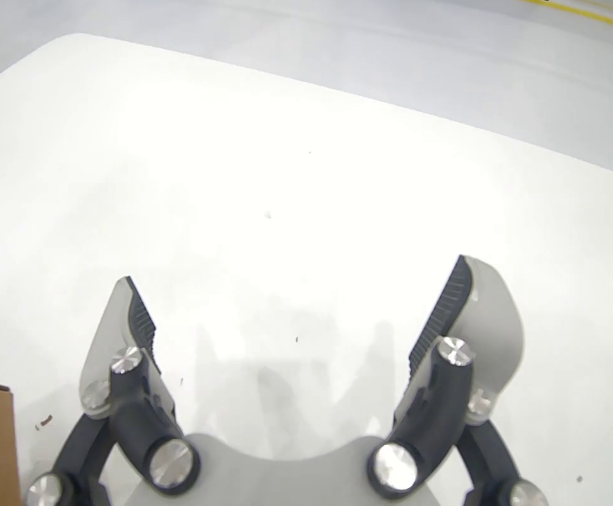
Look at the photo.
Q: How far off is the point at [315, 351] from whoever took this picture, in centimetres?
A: Approx. 19.6 cm
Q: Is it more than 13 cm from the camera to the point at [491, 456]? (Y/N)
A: N
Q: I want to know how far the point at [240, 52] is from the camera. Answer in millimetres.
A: Approx. 1781 mm
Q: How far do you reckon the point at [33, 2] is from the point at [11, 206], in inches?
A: Approx. 155.9 in
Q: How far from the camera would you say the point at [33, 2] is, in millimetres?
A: Approx. 2485 mm
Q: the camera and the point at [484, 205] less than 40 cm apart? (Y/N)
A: Y
